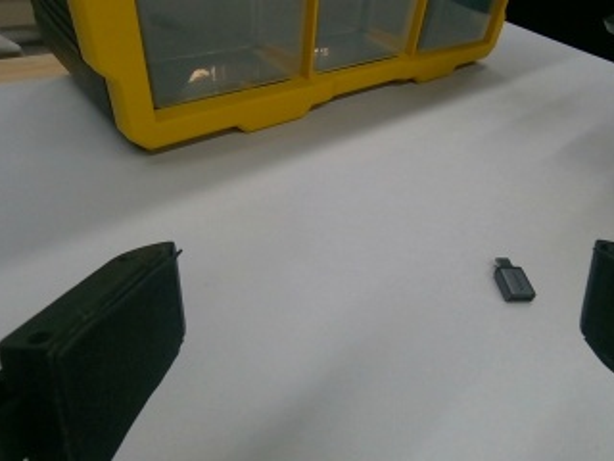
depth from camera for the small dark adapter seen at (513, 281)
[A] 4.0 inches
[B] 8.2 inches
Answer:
B
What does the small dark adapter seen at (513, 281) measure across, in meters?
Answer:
0.016 meters
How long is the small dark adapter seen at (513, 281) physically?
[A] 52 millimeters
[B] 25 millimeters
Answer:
B
